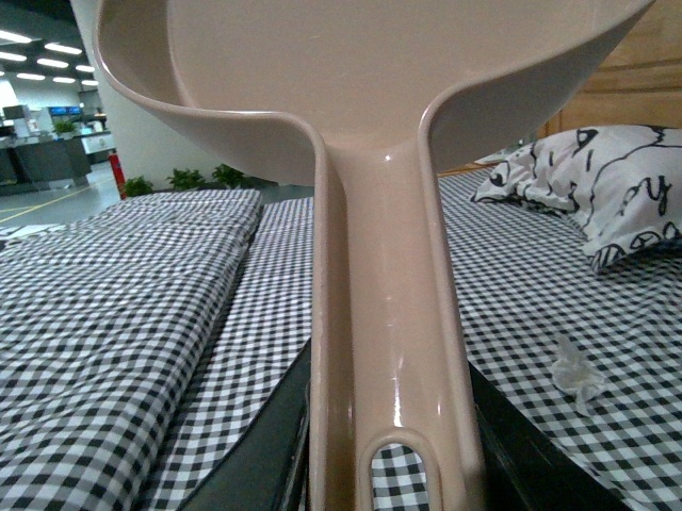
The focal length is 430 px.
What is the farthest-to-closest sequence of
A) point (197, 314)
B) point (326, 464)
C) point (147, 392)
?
point (197, 314)
point (147, 392)
point (326, 464)

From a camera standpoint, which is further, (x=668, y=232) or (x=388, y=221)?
(x=668, y=232)

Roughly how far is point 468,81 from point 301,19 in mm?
129

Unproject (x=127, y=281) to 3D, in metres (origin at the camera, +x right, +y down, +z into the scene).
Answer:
(-0.368, 0.035, 0.732)

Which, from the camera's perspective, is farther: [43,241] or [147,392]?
[43,241]

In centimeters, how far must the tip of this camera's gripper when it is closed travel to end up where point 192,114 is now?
8.2

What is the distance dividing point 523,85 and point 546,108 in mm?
18

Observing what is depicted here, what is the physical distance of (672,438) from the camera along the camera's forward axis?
0.393 meters

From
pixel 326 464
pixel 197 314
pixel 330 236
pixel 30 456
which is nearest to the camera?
pixel 326 464

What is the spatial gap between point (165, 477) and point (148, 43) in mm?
406

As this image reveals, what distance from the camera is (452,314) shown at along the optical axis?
77mm

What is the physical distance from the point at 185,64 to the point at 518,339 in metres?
0.520

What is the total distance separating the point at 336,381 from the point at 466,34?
0.550 ft

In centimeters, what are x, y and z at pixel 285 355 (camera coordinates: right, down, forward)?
(-8.0, 13.6, 61.5)

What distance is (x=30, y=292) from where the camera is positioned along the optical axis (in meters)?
0.698

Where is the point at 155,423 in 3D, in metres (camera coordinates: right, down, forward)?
(-0.192, 0.168, 0.437)

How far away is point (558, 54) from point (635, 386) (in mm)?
477

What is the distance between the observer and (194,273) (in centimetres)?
76.7

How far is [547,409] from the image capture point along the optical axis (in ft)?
1.466

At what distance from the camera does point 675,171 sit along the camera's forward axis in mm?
681

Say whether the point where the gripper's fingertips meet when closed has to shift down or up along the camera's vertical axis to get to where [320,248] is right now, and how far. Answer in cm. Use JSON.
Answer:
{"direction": "up", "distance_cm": 2.4}

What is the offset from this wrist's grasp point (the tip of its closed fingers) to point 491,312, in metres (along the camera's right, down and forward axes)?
(0.221, 0.056, 0.543)

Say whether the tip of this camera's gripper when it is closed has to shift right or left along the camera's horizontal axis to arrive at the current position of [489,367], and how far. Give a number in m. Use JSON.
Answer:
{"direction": "right", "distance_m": 0.174}

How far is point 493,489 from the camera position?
0.067 m

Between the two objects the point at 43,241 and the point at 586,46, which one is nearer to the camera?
the point at 586,46

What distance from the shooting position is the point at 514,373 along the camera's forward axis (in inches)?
19.88

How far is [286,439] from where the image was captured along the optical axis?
0.069 metres
